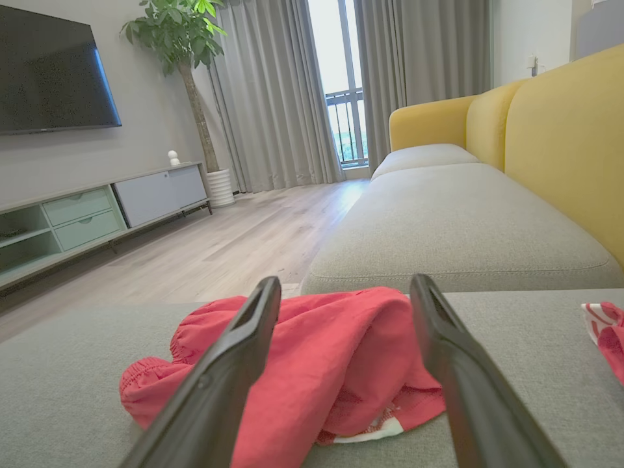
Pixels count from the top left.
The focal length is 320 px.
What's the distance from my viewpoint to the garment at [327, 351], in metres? 0.200 metres
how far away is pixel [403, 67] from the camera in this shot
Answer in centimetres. 320.4 centimetres
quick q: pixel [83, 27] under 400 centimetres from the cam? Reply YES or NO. YES
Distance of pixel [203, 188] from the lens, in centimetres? 305.6 centimetres
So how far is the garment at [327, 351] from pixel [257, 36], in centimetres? 401.6 centimetres
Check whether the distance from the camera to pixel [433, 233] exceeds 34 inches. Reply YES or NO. NO
